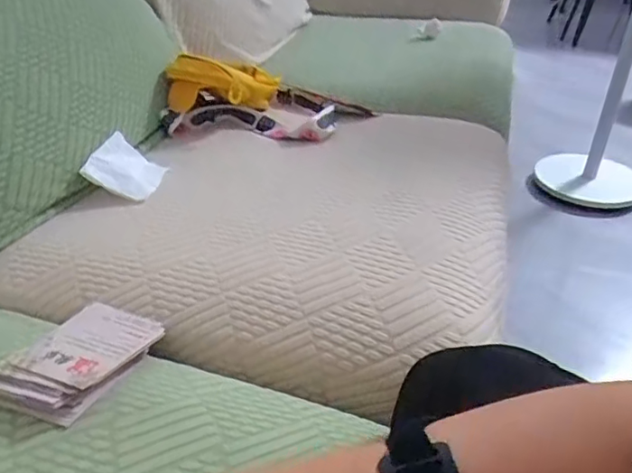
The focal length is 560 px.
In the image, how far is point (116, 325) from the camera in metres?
0.504

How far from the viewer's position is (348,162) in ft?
2.532

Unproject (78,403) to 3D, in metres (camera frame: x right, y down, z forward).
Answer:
(-0.182, 0.128, 0.430)

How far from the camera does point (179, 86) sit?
0.835m

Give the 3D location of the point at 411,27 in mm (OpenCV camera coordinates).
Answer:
(208, -457, 1224)

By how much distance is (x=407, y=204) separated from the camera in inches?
25.60

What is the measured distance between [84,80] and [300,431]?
0.524 meters

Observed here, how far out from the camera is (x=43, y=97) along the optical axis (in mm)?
650

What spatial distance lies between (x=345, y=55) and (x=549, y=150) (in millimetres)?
1276

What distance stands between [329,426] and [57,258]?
1.149ft

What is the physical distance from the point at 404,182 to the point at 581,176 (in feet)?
3.831

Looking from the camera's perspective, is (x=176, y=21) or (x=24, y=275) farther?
(x=176, y=21)

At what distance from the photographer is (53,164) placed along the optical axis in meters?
0.643

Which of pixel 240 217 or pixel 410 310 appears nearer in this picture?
pixel 410 310

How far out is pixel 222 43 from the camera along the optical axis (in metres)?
1.051

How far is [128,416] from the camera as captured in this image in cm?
42.6

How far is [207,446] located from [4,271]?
1.081 feet

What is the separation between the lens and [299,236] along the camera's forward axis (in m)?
0.599

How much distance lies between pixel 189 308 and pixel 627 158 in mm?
1707

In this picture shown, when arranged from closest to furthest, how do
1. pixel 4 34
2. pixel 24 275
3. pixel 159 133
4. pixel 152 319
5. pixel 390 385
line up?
pixel 390 385 → pixel 152 319 → pixel 24 275 → pixel 4 34 → pixel 159 133

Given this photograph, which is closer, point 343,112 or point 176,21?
point 343,112

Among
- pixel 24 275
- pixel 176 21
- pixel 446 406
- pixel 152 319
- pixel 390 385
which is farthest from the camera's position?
pixel 176 21

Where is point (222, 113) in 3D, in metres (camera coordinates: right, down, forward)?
(-0.147, -0.193, 0.879)
